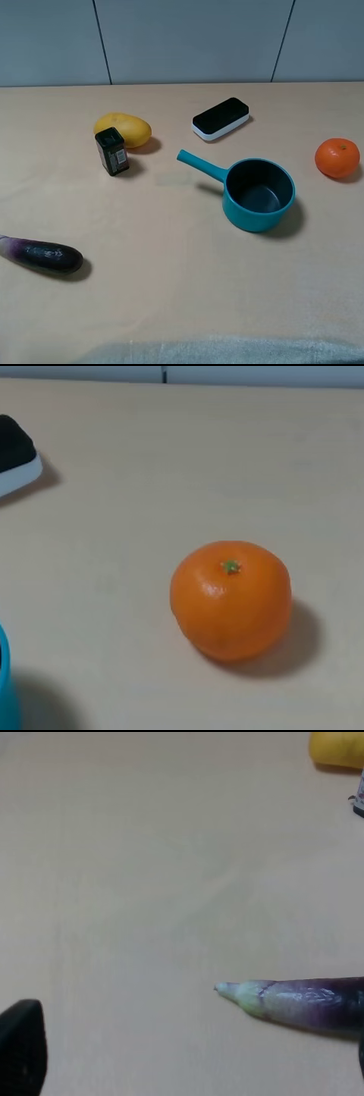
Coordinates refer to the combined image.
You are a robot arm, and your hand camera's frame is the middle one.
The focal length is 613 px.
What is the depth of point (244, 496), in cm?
52.9
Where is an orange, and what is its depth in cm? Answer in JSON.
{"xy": [230, 600], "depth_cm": 36.8}
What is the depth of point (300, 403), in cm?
63.3
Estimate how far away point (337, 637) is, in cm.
42.6
